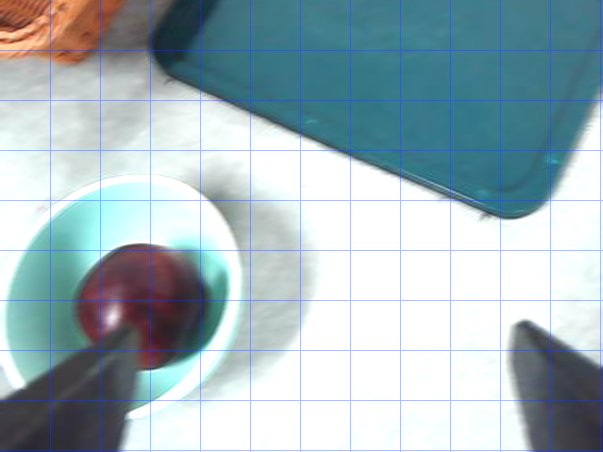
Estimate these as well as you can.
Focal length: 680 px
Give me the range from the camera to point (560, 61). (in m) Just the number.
0.378
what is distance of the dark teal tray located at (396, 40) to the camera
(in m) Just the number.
0.406
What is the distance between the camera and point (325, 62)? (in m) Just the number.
0.412
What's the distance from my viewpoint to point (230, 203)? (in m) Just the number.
0.398
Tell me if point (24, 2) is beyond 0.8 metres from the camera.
no
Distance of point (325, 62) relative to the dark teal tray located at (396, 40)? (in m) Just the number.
0.045
